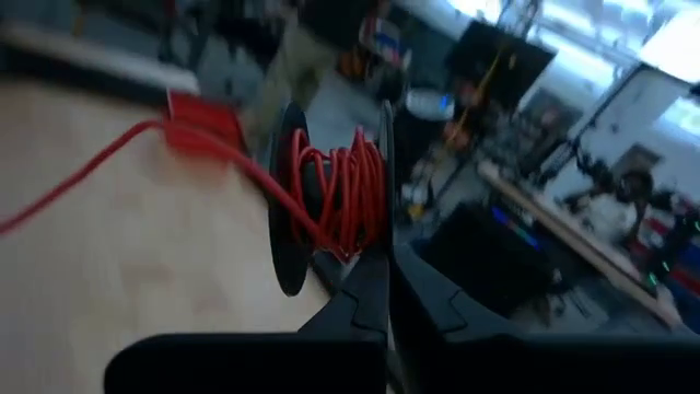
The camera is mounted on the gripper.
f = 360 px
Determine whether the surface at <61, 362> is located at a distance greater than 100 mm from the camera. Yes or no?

Yes.

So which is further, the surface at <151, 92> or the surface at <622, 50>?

The surface at <622, 50>.

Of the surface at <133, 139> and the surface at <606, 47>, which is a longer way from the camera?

The surface at <606, 47>.

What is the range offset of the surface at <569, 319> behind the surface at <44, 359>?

2077 mm.

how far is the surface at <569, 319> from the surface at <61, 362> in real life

2719 mm.

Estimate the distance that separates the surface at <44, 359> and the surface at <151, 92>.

455 mm.

